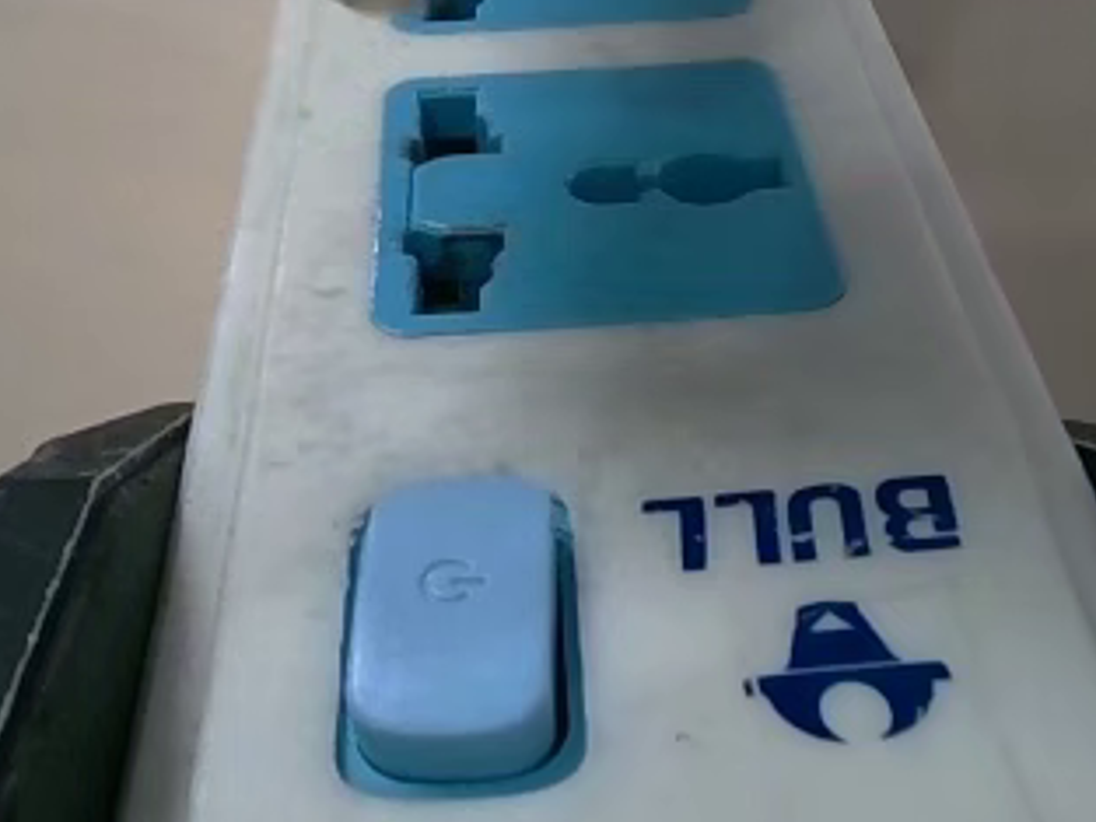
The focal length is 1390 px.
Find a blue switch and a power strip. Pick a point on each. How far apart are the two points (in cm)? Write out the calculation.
Blue switch: pixel (456, 585), depth ~ 7.2 cm
Power strip: pixel (859, 715), depth ~ 6.7 cm
Offset in the image plane ~ 2.1 cm
Depth offset = 7.2 - 6.7 = 0.5 cm
Total distance = sqrt(offset in the image plane**2 + depth offset**2) = sqrt(2.1**2 + 0.5**2) = 2.2 cm
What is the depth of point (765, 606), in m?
0.07
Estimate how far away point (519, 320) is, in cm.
9.0
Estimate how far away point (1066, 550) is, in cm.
7.3
